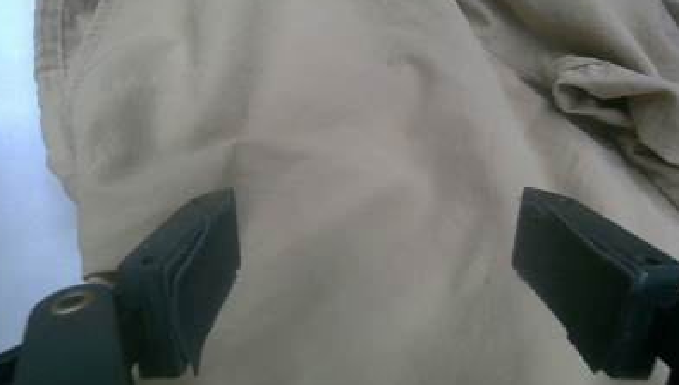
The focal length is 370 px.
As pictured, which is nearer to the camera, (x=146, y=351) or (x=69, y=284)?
(x=146, y=351)

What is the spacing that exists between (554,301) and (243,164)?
0.444 ft

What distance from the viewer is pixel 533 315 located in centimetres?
15.6

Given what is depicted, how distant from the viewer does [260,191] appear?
169 mm

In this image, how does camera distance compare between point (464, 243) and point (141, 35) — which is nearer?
point (464, 243)

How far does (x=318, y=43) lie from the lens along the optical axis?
0.743 feet

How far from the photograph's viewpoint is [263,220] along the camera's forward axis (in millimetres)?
162

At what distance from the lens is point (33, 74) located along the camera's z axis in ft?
0.62

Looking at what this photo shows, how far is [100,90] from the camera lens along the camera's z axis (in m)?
0.18

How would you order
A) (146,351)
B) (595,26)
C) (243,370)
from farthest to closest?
(595,26) > (243,370) > (146,351)

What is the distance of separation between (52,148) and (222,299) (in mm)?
135

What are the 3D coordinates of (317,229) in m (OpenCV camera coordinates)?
(-0.010, 0.016, 0.164)

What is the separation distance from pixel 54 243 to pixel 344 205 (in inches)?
4.73

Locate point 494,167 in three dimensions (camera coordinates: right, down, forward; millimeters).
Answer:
(78, -13, 187)

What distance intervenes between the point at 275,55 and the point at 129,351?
18.7 centimetres

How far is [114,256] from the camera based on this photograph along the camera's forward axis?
5.16 inches

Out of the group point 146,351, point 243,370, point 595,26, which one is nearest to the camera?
point 146,351

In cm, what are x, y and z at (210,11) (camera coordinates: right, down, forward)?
(-8.1, -11.4, 23.0)

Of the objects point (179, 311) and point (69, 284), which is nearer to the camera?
point (179, 311)

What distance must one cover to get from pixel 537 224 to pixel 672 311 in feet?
0.09

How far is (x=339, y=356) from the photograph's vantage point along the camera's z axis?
140 millimetres

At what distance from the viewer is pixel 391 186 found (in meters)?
0.18

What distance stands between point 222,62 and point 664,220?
0.798 feet
